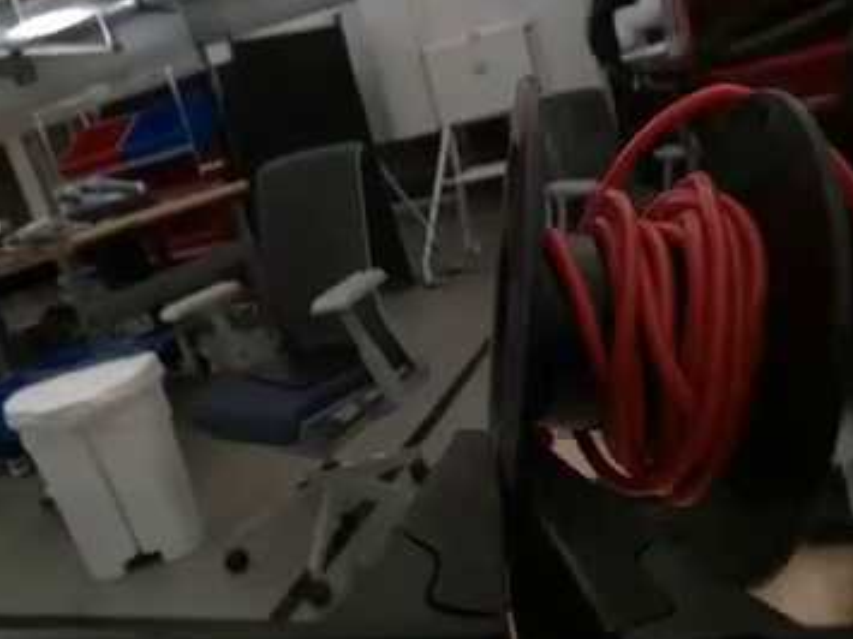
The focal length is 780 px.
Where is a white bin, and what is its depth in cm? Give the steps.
Pixel: (111, 460)
Edges: (44, 488), (180, 447)
Size in pixels = sqrt((180 - 44)^2 + (488 - 447)^2) = 142 px
Actual size: about 40.3 cm
Depth = focal length * actual size / size in pixels = 780 * 40.3 / 142 = 221.4 cm
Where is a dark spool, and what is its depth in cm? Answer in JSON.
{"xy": [683, 359], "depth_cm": 11.3}
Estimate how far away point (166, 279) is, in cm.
339.8
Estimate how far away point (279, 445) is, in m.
1.955
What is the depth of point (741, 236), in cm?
11.4
